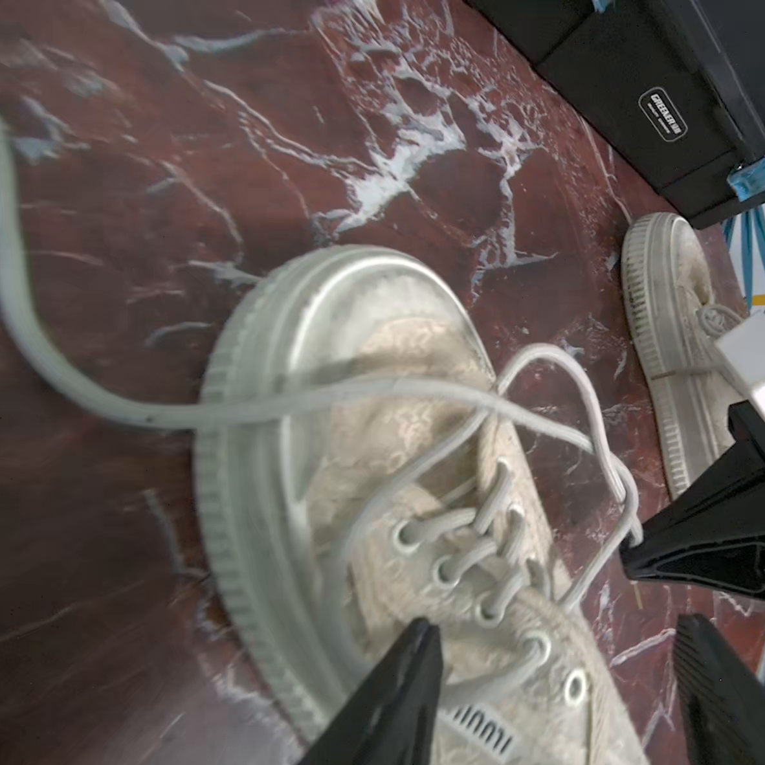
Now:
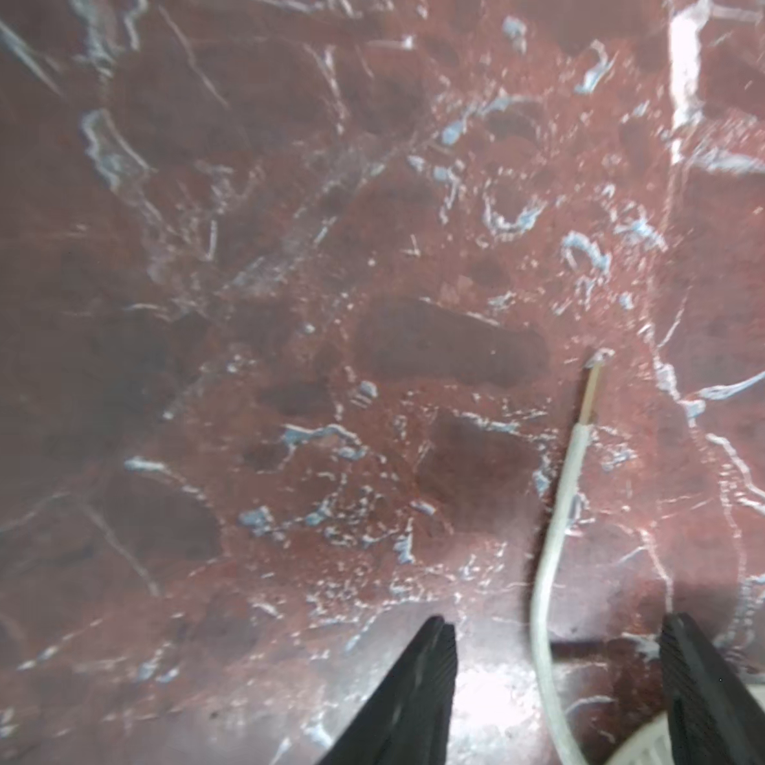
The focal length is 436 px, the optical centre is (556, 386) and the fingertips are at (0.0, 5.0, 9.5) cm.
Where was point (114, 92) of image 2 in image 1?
out of view
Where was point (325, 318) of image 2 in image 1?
out of view
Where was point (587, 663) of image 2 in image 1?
[156, 291]
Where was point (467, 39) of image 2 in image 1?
out of view
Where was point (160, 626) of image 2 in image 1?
out of view
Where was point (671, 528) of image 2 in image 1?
[202, 164]
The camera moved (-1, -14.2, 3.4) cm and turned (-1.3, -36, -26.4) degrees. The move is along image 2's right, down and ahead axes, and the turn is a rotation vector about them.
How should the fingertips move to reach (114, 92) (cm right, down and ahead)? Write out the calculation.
Match in image 1: out of view, so can't triangulate
Estimated depth ~ 10.2 cm
Right of the camera ~ -10.4 cm
Down from the camera ~ -6.5 cm
Offset = (right, down, depth) - fingertips = (-10.4, -6.5, 10.2) - (0.0, 5.0, 9.5) = (-10.4, -11.5, 0.7) cm
Is that point where the fingertips would close? no
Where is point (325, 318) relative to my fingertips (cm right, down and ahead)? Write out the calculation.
Match in image 1: out of view, so can't triangulate
Estimated depth ~ 11.5 cm
Right of the camera = (x - centre x) * depth / focal length = (325 - 556) * 11.5 / 436 = -6.1 cm
Down from the camera = (y - centre y) * depth / focal length = (318 - 386) * 11.5 / 436 = -1.8 cm
Offset = (right, down, depth) - fingertips = (-6.1, -1.8, 11.5) - (0.0, 5.0, 9.5) = (-6.1, -6.8, 2.0) cm
Is that point where the fingertips would close? no
